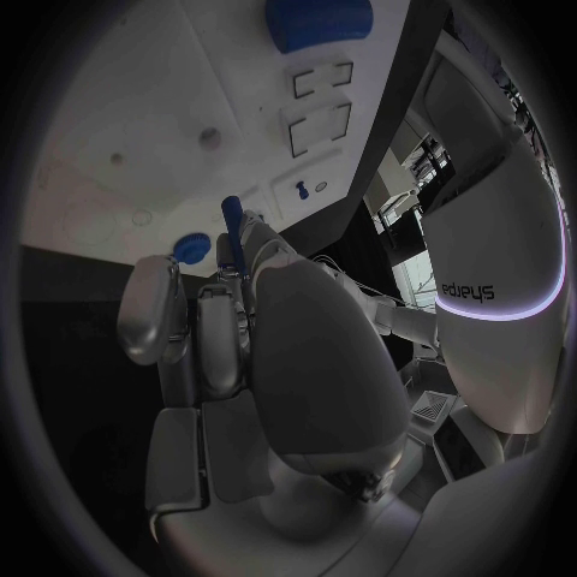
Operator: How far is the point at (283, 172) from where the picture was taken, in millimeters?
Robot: About 194 millimeters.
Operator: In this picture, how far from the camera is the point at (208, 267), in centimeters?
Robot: About 33.2 centimeters.
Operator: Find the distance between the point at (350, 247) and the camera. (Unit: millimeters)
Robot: About 1469 millimeters.
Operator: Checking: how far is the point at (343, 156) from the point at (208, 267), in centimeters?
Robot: About 31.0 centimeters.
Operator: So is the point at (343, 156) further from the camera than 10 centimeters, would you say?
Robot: Yes.
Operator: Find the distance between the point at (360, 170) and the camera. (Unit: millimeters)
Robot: About 266 millimeters.
